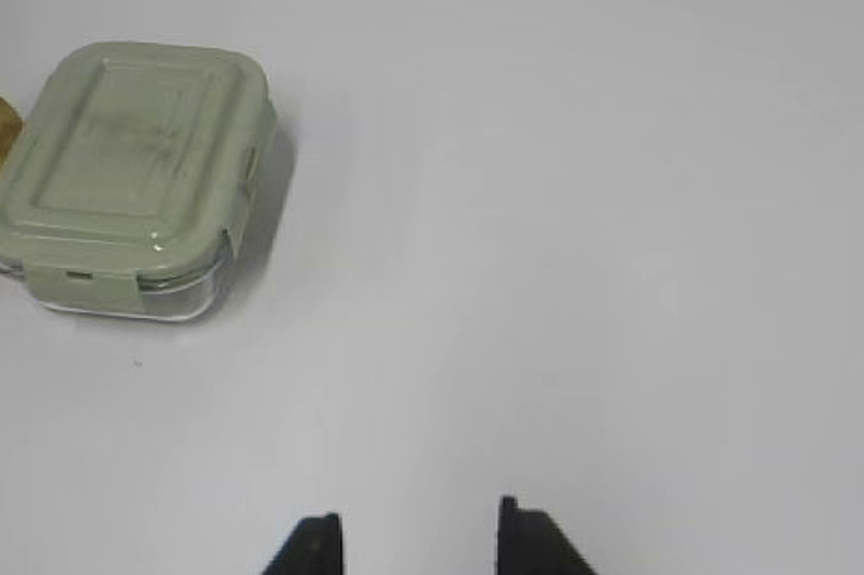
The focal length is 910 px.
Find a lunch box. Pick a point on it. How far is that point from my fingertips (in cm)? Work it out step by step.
Where the fingertips would meet: at (419, 572), depth: about 12.1 cm
Lunch box: at (128, 174), depth: about 38.2 cm
Ahead = object depth - fingertip depth = 38.2 - 12.1 = 26.1 cm
Right of the fingertips: about -12.4 cm
Down from the fingertips: about -11.2 cm
Straight-line distance = sqrt(ahead^2 + right^2 + down^2) = sqrt(26.1^2 + (-12.4)^2 + (-11.2)^2) = 31.0 cm
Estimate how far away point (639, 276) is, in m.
0.432
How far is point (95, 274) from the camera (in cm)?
36.1
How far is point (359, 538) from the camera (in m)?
0.356
